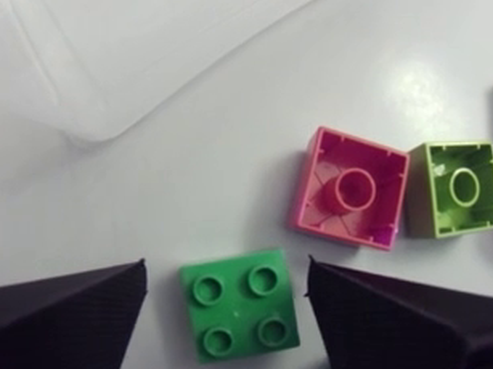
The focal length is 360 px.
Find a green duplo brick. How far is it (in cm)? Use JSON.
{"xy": [241, 304], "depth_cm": 10.3}
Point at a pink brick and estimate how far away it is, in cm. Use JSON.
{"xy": [350, 188], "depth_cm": 11.1}
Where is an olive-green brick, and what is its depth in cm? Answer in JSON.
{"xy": [456, 190], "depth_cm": 11.1}
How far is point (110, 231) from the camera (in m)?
0.127
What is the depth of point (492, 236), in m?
0.122
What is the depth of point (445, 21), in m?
0.139
